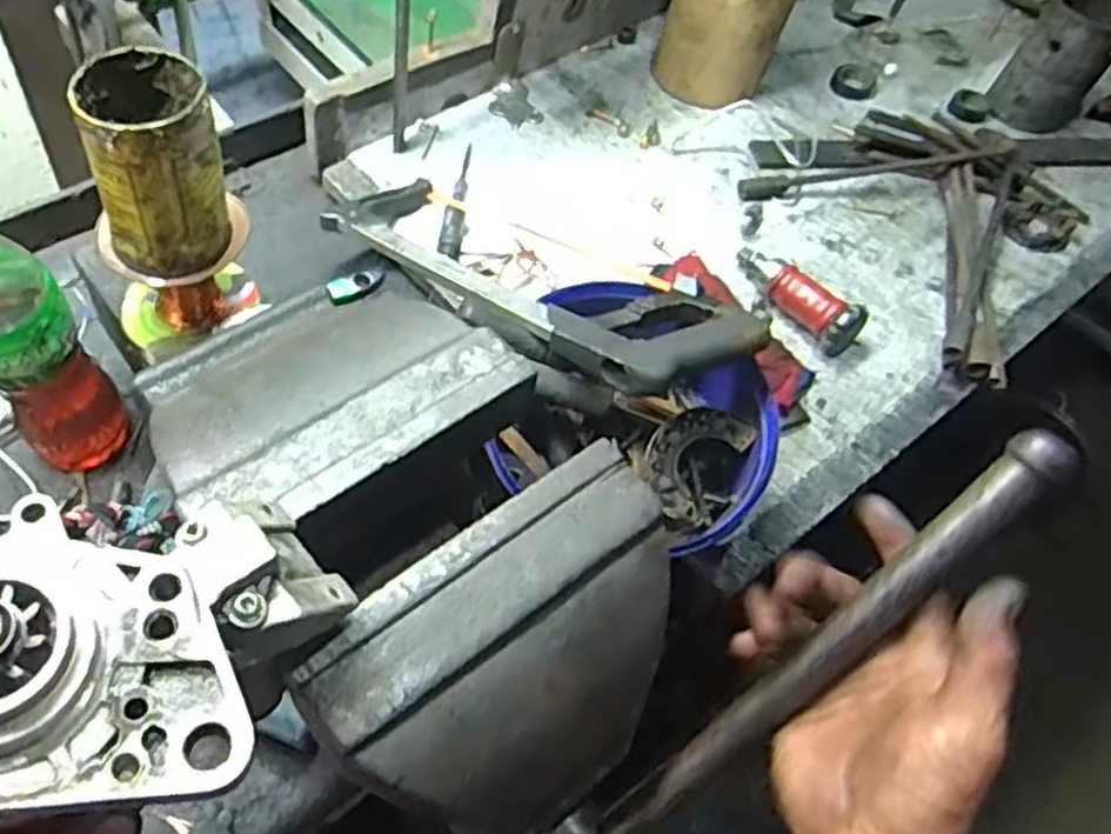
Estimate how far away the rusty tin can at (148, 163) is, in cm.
51.8
